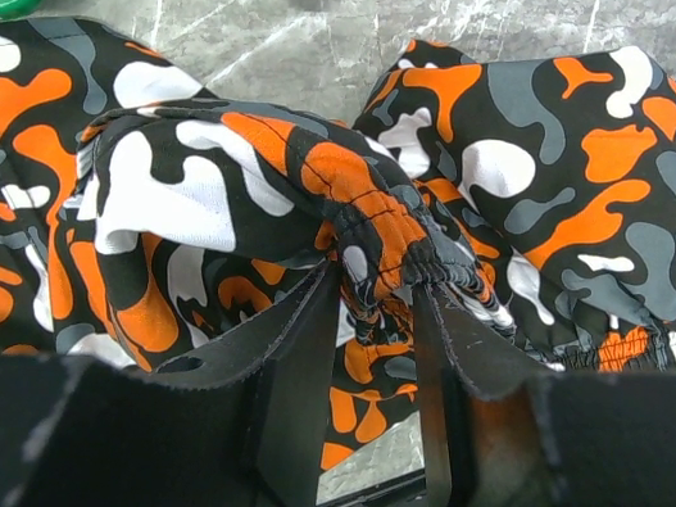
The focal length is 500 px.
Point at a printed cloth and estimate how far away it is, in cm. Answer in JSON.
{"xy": [159, 208], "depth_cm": 15.7}
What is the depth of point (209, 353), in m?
0.08
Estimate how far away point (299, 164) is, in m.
0.15
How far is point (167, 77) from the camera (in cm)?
26.7
